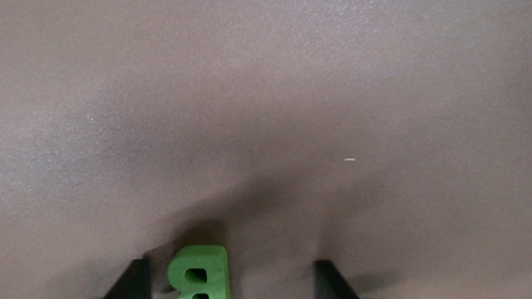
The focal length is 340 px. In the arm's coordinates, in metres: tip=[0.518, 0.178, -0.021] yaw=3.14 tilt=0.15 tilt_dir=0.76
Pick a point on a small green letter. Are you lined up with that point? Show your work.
Small green letter: pixel (197, 270)
Where the gripper would land: (233, 268)
Offset right in the picture: about -0.012 m
Offset up in the picture: about 0.010 m
Picture right, in the arm's axes = (cos(yaw), sin(yaw)) = (cos(3.14), sin(3.14)) = (-1.000, 0.002)
Picture up, in the arm's axes = (-sin(yaw), cos(yaw)) = (-0.002, -1.000)
Move = offset right * picture right + offset up * picture up = -0.012 * (-1.000, 0.002) + 0.010 * (-0.002, -1.000) = (0.012, -0.010) m
New position = tip + move = (0.518, 0.178) + (0.012, -0.010) = (0.530, 0.168) m
Distance to move = sqrt(0.012^2 + (-0.010)^2) = 0.016 m
Lined up (within 0.02 m)? 0.016 < 0.02, so yes
